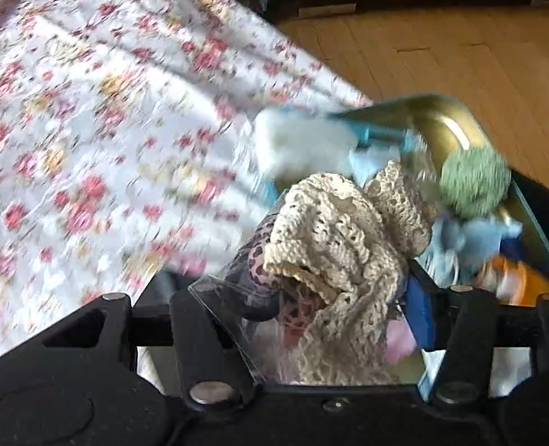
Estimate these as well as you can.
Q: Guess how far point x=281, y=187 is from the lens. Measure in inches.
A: 12.7in
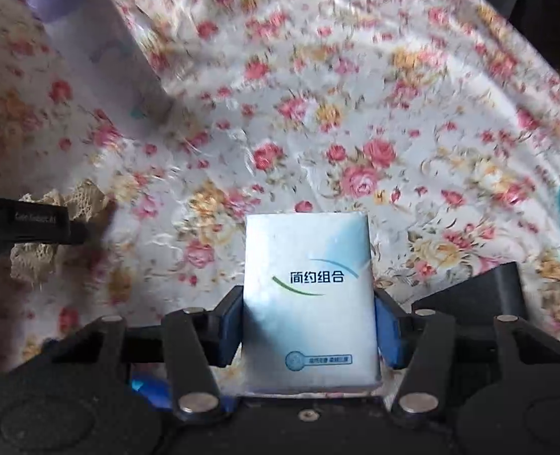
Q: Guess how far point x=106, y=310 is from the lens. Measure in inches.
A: 10.1in
